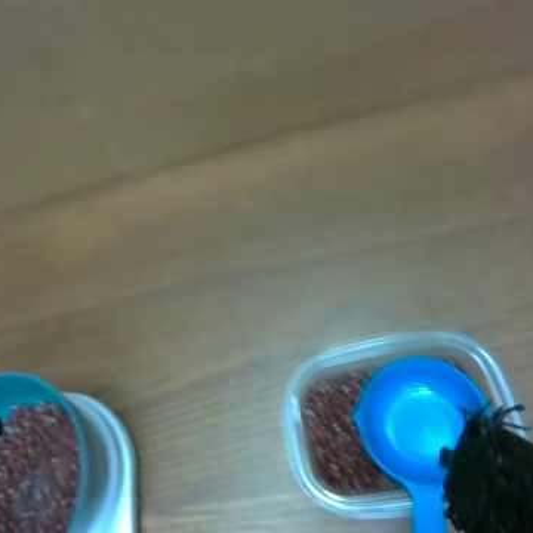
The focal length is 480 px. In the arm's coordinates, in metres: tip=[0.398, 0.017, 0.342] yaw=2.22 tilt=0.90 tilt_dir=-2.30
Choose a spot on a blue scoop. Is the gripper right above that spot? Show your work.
Blue scoop: pixel (418, 394)
Spot straight below the gripper: (318, 479)
Gap right in the image ≈ 0.080 m
Gap up in the image ≈ 0.062 m
Image right, in the arm's axes = (cos(yaw), sin(yaw)) = (cos(2.22), sin(2.22)) = (-0.605, 0.797)
Image up, in the arm's axes = (-sin(yaw), cos(yaw)) = (-0.797, -0.605)
Move = gap right × image right + gap up × image up = 0.080 × (-0.605, 0.797) + 0.062 × (-0.797, -0.605) = (-0.098, 0.026) m
Target = tip + move = (0.398, 0.017) + (-0.098, 0.026) = (0.300, 0.043) m
Length of the move = √((-0.098)² + 0.026²) = 0.101 m
Lined up (within 0.02 m)? 0.101 ≥ 0.02, so no
